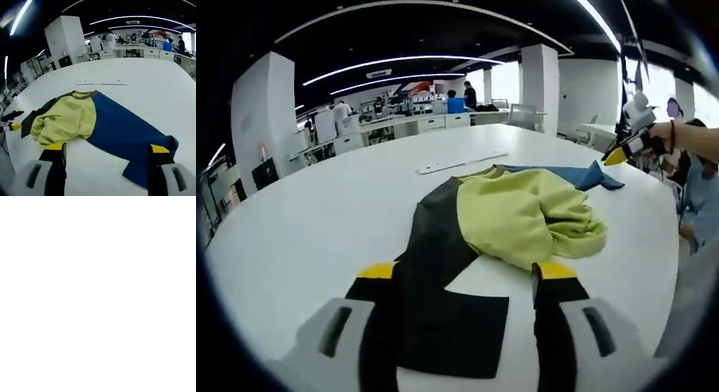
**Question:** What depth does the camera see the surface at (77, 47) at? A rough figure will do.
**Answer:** 2.5 m

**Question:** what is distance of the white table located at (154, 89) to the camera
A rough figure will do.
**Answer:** 0.3 m

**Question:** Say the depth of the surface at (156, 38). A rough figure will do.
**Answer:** 3.3 m

